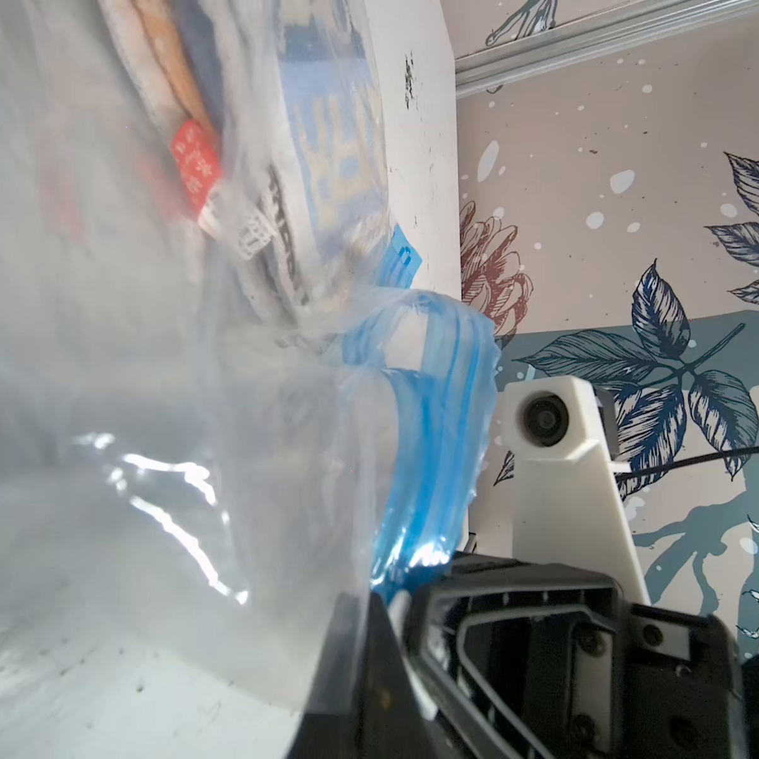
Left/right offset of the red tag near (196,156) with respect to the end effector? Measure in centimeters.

left 4.8

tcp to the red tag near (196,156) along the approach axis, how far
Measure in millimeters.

80

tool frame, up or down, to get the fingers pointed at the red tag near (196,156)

up

